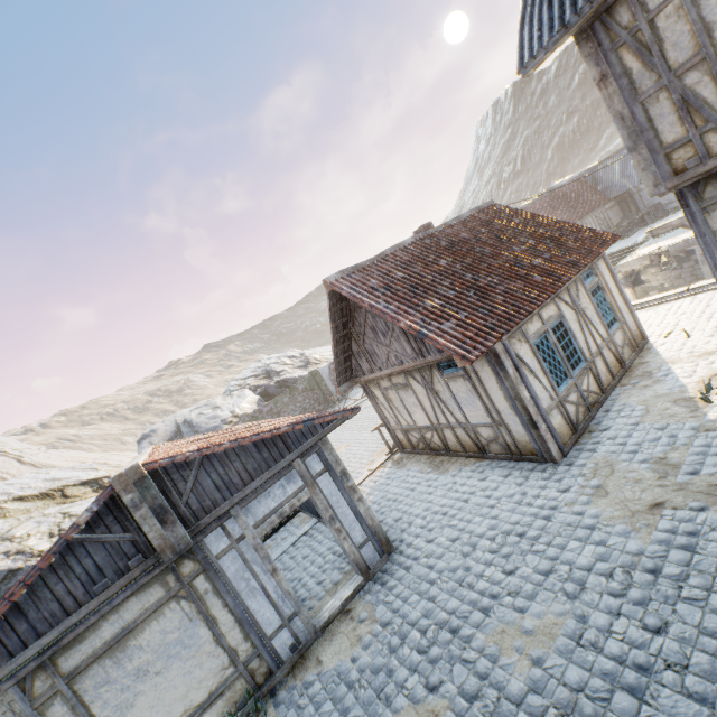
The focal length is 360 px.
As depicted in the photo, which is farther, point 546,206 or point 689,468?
point 546,206

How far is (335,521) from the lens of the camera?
7270 millimetres

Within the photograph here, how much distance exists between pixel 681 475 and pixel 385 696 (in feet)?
18.4

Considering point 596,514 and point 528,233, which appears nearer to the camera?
point 596,514

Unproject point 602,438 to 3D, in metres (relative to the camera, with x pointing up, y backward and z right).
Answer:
(-1.69, -7.57, 5.14)

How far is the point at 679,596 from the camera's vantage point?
424 cm

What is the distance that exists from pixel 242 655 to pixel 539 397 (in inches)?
291

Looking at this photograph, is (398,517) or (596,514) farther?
(398,517)

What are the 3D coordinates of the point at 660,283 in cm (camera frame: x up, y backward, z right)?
(404, -1944, 1637)

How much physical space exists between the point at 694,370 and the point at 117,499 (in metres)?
11.7

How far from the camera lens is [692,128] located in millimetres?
5371

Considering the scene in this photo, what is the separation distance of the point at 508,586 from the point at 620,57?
27.6ft

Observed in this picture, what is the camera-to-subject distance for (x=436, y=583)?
21.0 ft

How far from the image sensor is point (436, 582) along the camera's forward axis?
6.42 meters

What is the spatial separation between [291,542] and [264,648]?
4.41 meters

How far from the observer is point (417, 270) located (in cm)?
944

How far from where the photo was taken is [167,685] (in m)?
5.59

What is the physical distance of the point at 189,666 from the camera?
5762mm

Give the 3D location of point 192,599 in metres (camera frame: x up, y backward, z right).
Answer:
(-3.99, -5.92, -2.75)

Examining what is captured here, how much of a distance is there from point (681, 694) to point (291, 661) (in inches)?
223

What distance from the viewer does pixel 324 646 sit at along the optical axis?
643cm

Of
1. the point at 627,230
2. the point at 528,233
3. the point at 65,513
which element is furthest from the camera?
the point at 627,230

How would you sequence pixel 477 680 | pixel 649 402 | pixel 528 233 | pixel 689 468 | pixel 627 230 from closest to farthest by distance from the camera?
1. pixel 477 680
2. pixel 689 468
3. pixel 649 402
4. pixel 528 233
5. pixel 627 230
